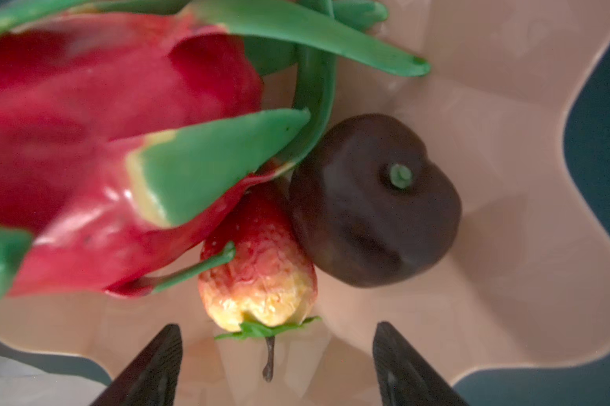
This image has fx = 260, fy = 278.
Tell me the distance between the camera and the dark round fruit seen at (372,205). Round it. 9 cm
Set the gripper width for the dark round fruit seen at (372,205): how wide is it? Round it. 5 cm
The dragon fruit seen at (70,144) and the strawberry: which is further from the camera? The strawberry
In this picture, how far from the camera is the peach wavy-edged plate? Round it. 10 cm
